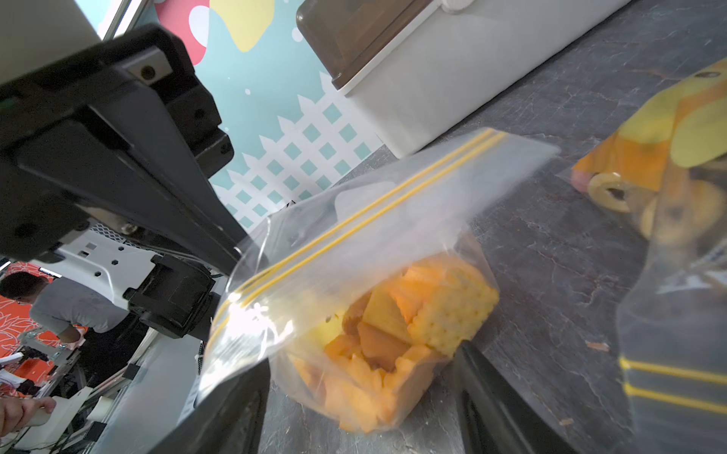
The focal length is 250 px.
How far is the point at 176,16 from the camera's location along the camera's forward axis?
1.409 ft

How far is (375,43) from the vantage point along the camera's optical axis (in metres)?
0.276

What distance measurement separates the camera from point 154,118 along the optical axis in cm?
9.3

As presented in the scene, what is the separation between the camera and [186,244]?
0.095m

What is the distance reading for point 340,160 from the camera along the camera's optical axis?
0.581m

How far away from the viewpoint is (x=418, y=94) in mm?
311

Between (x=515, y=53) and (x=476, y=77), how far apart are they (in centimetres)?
4.4

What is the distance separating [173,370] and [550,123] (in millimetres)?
707

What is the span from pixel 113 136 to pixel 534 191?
26.4cm

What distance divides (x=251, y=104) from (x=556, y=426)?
1.924 ft

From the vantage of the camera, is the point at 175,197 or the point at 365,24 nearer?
the point at 175,197

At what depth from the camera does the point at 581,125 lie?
0.219 metres

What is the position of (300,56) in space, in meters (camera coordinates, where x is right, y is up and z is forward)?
(-0.103, 0.277, 0.463)

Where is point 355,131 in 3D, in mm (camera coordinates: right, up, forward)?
(-3, 176, 542)

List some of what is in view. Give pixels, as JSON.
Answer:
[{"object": "person", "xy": [67, 311]}]

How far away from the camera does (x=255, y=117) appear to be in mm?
528

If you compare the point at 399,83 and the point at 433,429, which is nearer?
the point at 433,429

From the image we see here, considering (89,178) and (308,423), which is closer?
(89,178)
